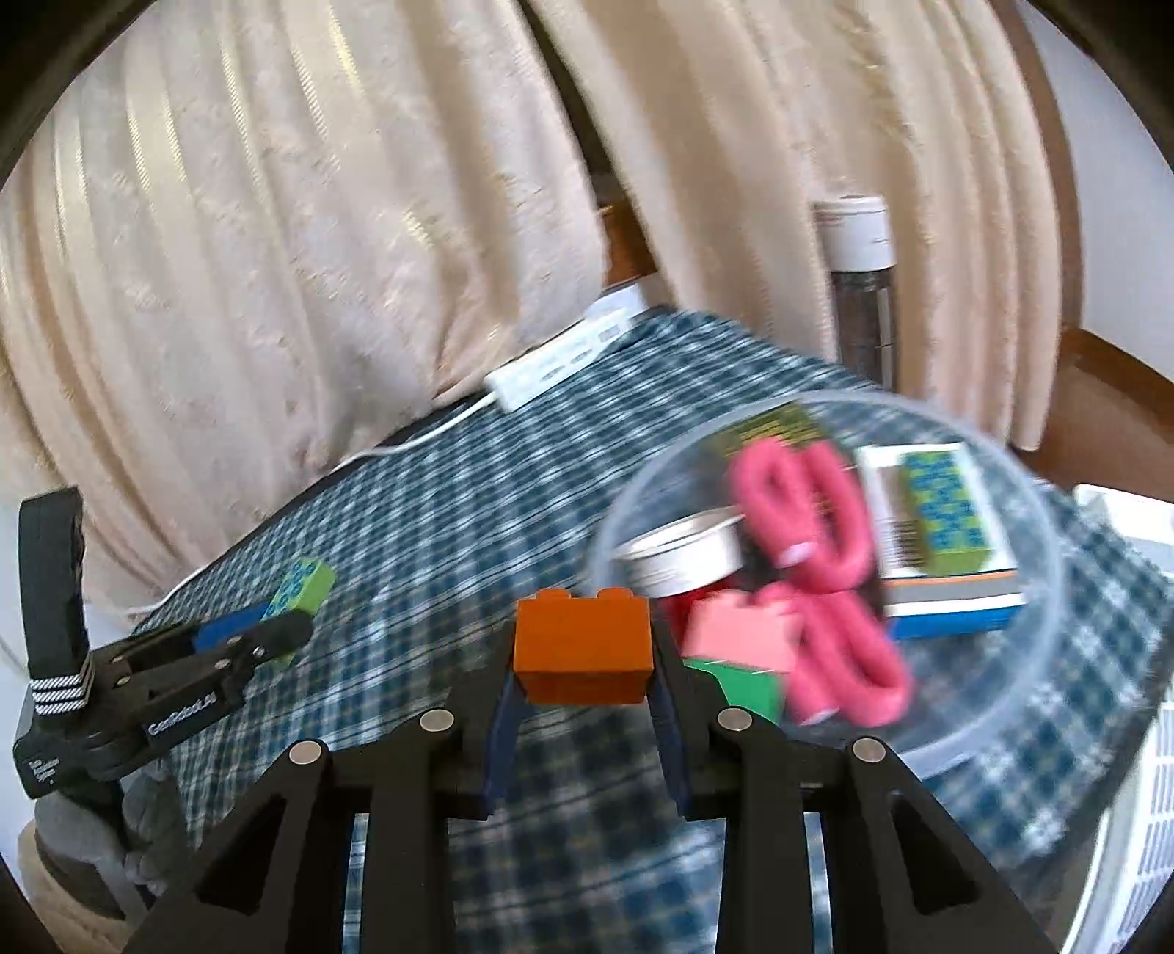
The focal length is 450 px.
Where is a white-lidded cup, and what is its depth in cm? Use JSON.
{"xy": [678, 561], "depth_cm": 18.5}
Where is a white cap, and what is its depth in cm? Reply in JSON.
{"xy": [856, 235], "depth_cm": 41.0}
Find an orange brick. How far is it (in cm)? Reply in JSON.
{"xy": [582, 649], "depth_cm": 9.8}
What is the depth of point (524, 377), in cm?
46.9
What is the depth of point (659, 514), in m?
0.245
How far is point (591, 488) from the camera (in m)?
0.312
